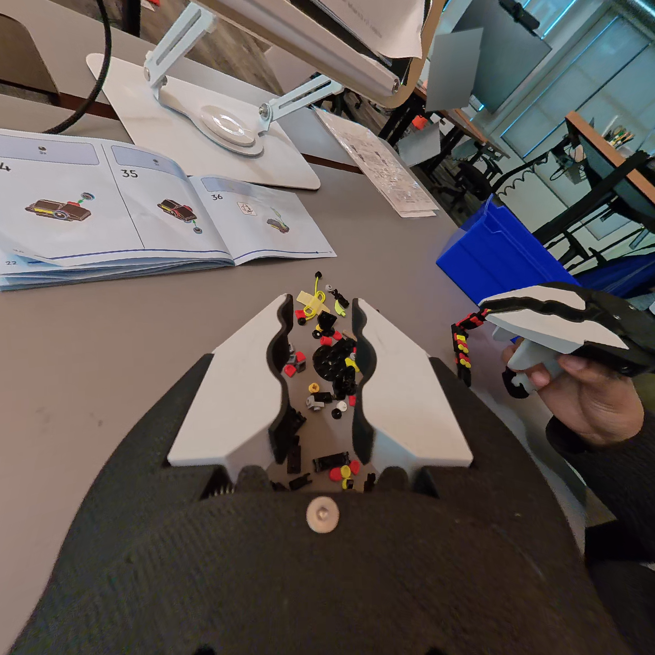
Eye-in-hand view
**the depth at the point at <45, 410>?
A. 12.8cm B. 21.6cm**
A

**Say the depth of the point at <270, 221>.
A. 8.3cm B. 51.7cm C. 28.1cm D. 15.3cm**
C

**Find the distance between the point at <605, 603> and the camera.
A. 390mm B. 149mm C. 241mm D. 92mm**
C

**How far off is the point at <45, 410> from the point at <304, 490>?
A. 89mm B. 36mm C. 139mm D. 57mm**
C

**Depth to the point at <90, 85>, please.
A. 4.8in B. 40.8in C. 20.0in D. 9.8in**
D

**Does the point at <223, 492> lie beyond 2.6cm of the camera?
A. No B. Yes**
B

